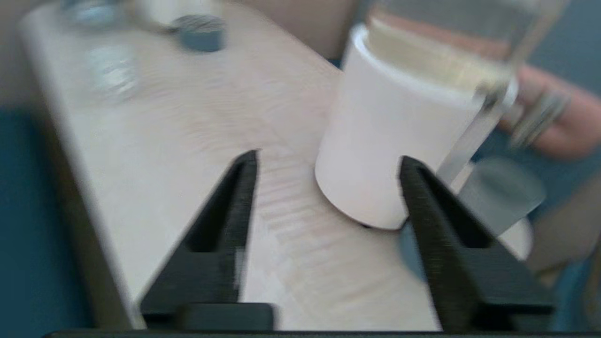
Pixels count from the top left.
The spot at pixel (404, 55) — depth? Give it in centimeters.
Close to 33.2 centimeters.

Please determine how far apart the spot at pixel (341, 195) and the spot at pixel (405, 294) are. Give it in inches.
About 6.5 inches, straight-line.

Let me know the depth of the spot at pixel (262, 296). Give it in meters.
Looks like 0.376 meters.

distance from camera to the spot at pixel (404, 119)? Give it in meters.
Maybe 0.349 meters.

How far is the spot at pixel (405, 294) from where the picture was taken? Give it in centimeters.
41.8 centimeters from the camera.

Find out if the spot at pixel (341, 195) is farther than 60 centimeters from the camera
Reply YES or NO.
NO.

